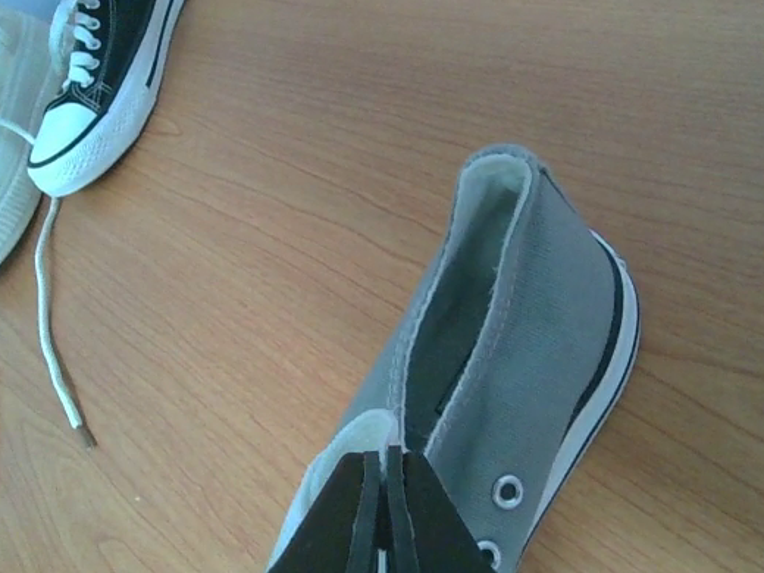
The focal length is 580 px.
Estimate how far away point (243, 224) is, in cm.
30.3
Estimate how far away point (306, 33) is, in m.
0.336
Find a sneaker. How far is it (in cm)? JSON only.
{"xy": [125, 6], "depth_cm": 39.9}
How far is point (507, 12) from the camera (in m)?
0.262
